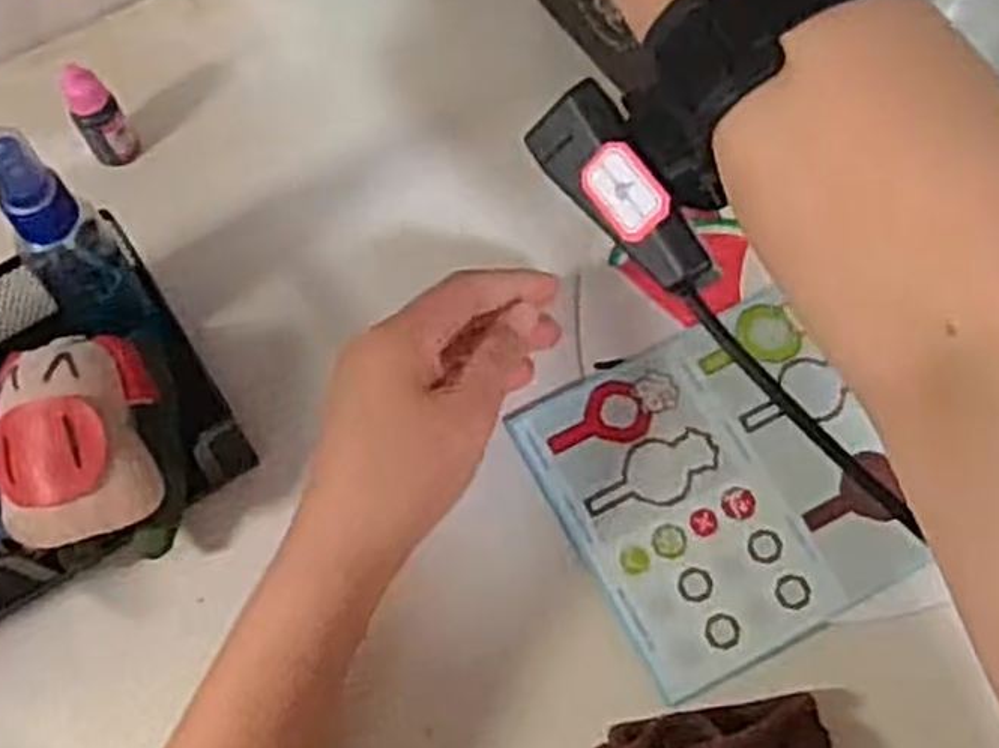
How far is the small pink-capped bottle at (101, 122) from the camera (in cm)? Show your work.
Edges: (66, 65), (129, 165)
True size ≈ 5.0 cm
Size in the image = √((129 - 66)² + (165 - 65)²) = 118 px
Focal length ≈ 1130 px
Distance from the camera = focal length · true size / size in the image = 1130 · 5.0 / 118 = 47.9 cm
